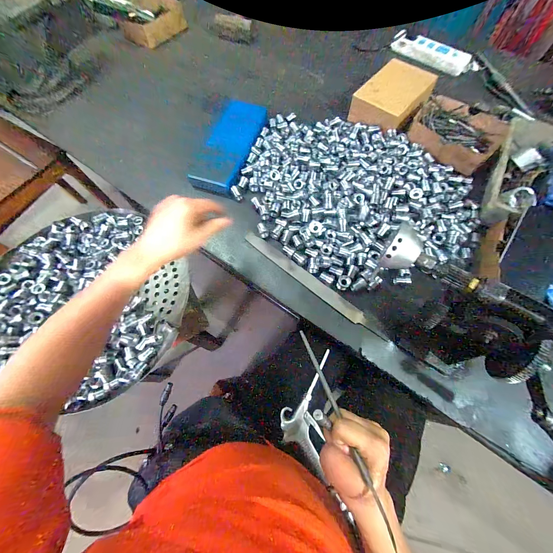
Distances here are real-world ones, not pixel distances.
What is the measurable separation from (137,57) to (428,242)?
3.171 feet

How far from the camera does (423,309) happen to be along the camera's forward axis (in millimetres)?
394

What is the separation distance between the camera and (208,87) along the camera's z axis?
874 mm

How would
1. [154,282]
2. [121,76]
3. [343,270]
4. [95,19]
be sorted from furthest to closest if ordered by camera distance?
[121,76]
[95,19]
[154,282]
[343,270]

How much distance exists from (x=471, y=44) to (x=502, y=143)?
0.354 metres

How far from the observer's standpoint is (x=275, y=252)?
0.463 metres

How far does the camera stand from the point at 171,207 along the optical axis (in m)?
0.313

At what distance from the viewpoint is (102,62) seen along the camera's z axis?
69.6cm

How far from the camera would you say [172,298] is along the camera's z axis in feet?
1.529

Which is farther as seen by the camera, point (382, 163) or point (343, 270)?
point (382, 163)

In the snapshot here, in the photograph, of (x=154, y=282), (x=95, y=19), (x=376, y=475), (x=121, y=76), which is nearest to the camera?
(x=376, y=475)

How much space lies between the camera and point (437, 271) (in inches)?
15.94

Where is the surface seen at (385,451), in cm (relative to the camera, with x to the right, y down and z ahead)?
(10.8, 17.4, 24.5)

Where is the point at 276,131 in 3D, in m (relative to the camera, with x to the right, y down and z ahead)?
(0.000, -0.331, 0.563)

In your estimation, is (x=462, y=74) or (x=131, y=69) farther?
(x=131, y=69)

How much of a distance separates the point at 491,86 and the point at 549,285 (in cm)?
57.0

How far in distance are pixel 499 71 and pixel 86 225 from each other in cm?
104.1

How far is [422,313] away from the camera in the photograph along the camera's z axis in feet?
1.291

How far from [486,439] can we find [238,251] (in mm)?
479

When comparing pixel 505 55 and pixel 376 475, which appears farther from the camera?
pixel 505 55

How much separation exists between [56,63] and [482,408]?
45.19 inches

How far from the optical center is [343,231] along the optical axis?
435 millimetres

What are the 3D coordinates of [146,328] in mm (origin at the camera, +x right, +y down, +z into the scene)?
(-230, 93, 438)
